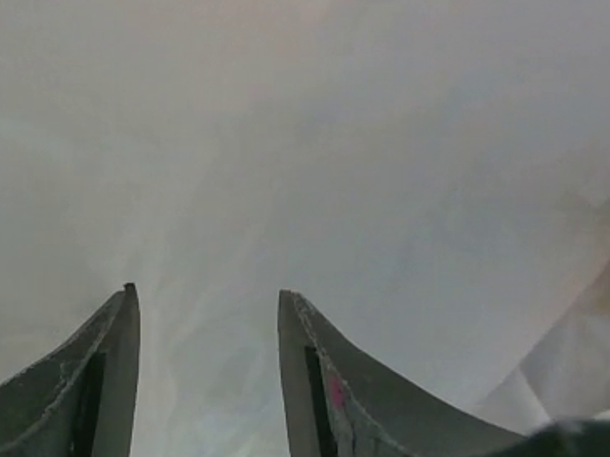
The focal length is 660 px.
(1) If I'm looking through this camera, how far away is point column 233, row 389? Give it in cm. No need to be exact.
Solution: 25 cm
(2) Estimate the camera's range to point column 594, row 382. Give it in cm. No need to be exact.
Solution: 28 cm
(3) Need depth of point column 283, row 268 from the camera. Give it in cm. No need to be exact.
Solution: 26 cm
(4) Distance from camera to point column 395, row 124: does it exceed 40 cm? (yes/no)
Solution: No
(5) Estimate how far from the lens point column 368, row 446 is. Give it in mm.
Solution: 72 mm
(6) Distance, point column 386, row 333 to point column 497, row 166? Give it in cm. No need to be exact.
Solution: 8 cm
